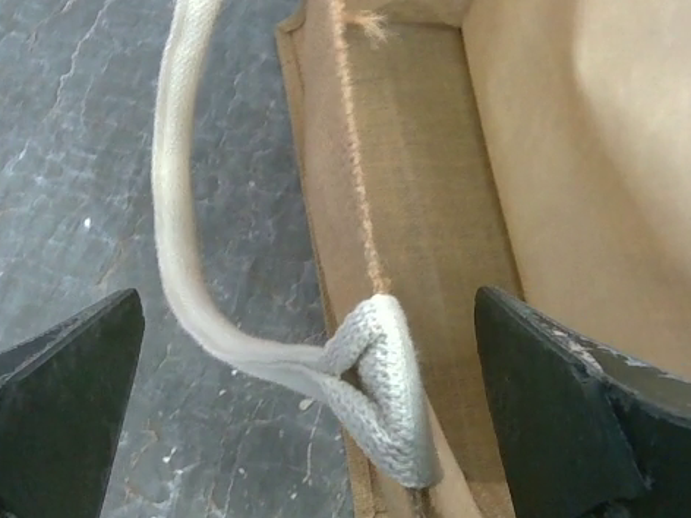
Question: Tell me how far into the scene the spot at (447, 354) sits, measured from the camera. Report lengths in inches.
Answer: 14.4 in

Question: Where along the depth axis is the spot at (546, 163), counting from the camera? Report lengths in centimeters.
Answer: 31.8 cm

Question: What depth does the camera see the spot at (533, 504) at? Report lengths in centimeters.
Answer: 11.5 cm

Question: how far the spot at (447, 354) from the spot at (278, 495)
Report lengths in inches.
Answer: 5.1 in

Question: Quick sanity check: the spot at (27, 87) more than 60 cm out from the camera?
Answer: no

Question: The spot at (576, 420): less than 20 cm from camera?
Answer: yes

